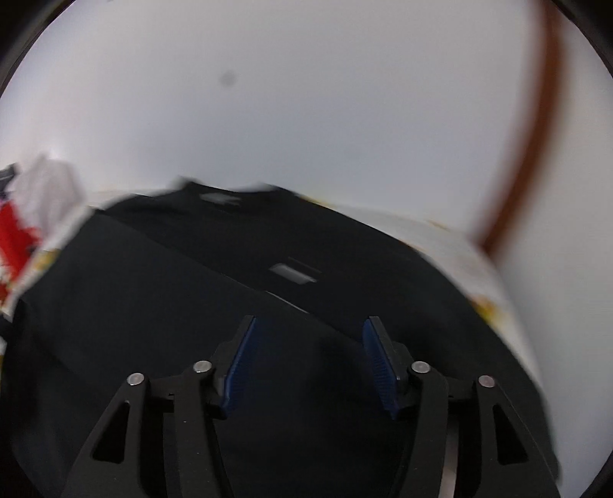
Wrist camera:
Tell me: the point at [330, 200] or the point at [286, 64], which is nearer the camera? the point at [286, 64]
Which sits further from the lens, the point at [256, 86] or the point at [435, 202]? the point at [435, 202]
In the actual world, the point at [256, 86] is how far from the point at [228, 173]? Answer in millimeters. approx. 150 millimetres
Compare the depth of the point at [336, 249] and the point at [228, 173]; which is closer to the camera? the point at [336, 249]
What's the range from the camera to the point at [253, 82]? Answer in millimeters. approx. 253 millimetres
What distance is there between the point at [253, 82] and the point at [336, 249]? Answer in millimeters. approx. 262 millimetres
Distance of the point at [286, 64] relative to the point at [435, 202]? Answer in millimeters. approx. 334 millimetres
